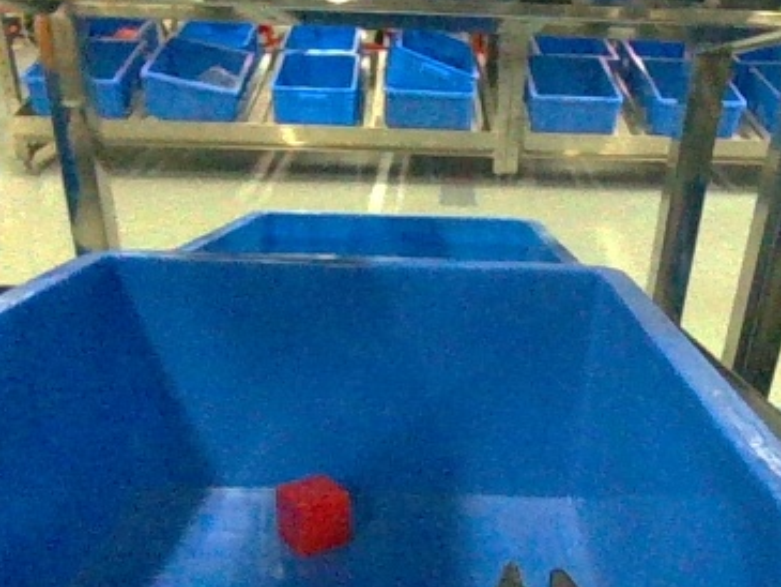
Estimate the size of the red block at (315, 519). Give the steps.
Actual span ≈ 4.6 cm
Opposite edges: (310, 479), (319, 551)
Span in pixels = √((319 - 310)² + (551 - 479)²) = 73 px
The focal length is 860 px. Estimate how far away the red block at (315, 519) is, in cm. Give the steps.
Depth = focal length × actual span / span in pixels = 860 × 4.6 / 73 = 54.2 cm
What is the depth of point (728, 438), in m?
0.31
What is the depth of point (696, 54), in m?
0.91
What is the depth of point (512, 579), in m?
0.11
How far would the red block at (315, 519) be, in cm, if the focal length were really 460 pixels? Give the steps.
Depth = focal length × actual span / span in pixels = 460 × 4.6 / 73 = 29.0 cm
